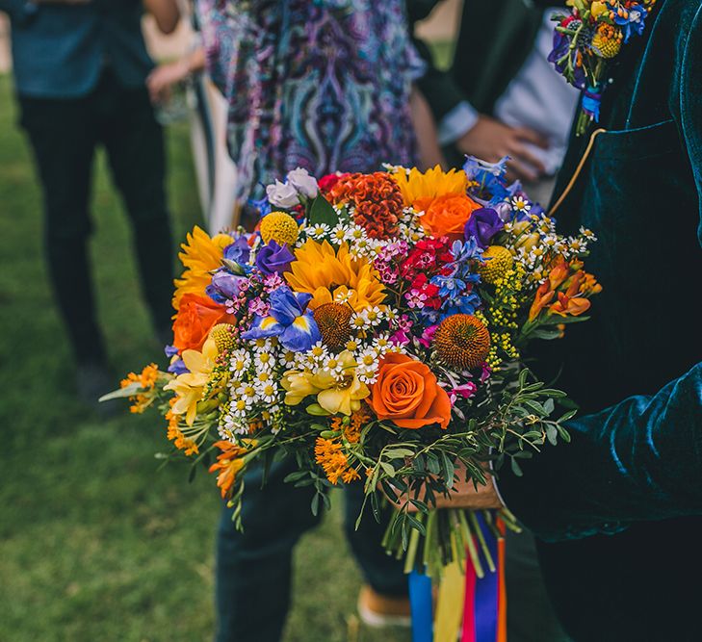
[request] Along the viewing direction, how far away is the brown shoe (m)?
[reply] About 2.62m.
[request] How far away does the dark trousers seen at (x=71, y=198) sit from the point where this was shot (m)?
[reply] About 3.26m.
